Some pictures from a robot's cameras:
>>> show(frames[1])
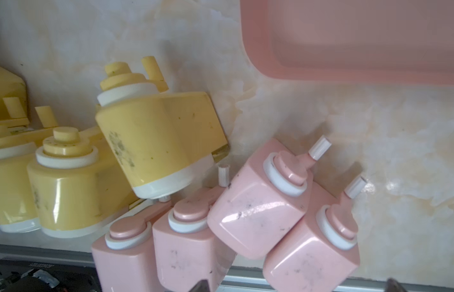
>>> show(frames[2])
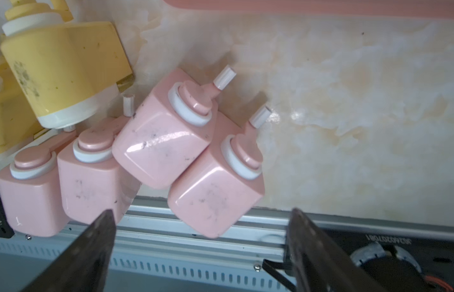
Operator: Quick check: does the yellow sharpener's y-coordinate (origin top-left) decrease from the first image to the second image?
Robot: yes
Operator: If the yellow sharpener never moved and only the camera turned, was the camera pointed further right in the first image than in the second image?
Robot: no
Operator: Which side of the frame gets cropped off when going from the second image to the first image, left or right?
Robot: right
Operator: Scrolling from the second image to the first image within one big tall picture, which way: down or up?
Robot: up
